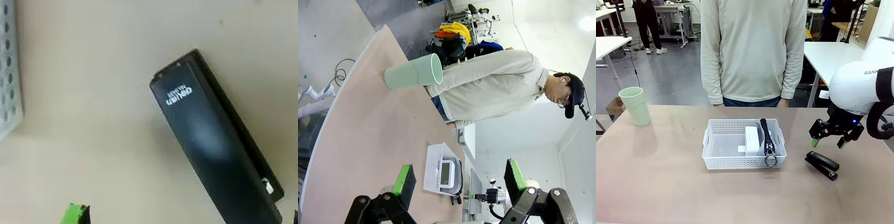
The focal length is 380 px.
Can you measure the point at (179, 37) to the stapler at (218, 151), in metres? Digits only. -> 0.077
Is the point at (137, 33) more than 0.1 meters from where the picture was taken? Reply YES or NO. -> YES
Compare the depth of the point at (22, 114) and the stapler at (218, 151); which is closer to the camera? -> stapler at (218, 151)
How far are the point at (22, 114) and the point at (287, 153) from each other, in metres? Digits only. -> 0.193
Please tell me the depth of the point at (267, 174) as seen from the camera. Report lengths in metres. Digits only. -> 0.243
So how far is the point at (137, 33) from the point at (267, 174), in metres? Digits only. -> 0.127
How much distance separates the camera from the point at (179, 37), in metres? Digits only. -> 0.233
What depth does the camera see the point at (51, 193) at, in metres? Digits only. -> 0.295
